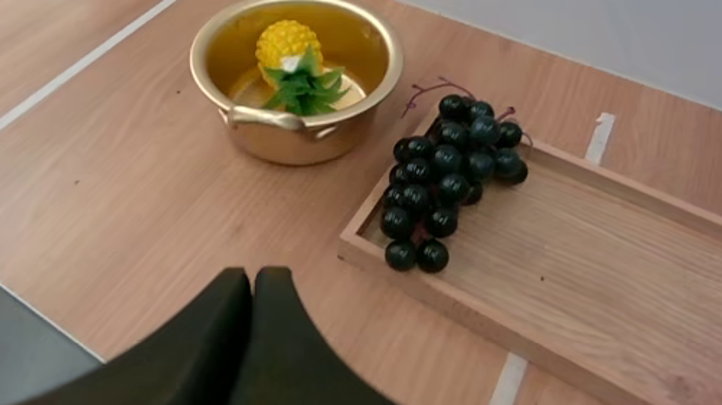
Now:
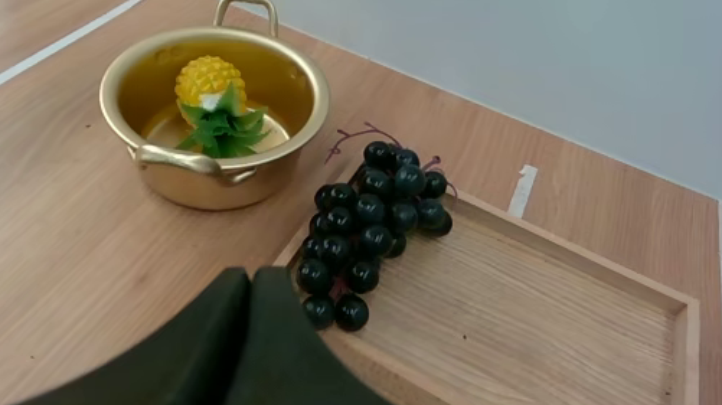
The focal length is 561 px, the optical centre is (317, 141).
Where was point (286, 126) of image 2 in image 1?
[362, 84]
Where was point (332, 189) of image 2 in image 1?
[409, 142]
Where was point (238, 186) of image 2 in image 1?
[321, 142]
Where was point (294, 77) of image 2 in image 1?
[368, 36]
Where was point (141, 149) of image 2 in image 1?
[233, 110]
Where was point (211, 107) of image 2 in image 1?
[291, 69]
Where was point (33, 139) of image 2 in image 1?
[132, 106]
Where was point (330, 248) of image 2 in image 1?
[410, 197]
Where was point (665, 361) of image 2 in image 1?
out of view
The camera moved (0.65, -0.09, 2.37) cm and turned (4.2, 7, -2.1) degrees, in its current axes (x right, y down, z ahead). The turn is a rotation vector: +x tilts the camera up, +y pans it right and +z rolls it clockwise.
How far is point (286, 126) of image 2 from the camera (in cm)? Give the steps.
Same point in image 1: (362, 84)
Lens distortion: small
With the camera's turn undone = (362, 84) rotated by (-4.2, -7, 2.1) degrees = (295, 126)
Disparity in x = 295 - 286 = 9 px, too small to triangulate
Depth by eye ≈ 47.7 cm
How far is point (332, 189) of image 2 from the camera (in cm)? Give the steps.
Same point in image 1: (409, 142)
Lens distortion: small
With the camera's turn undone = (409, 142) rotated by (-4.2, -7, 2.1) degrees = (339, 185)
Disparity in x = 339 - 332 = 7 px, too small to triangulate
Depth by eye ≈ 37.1 cm
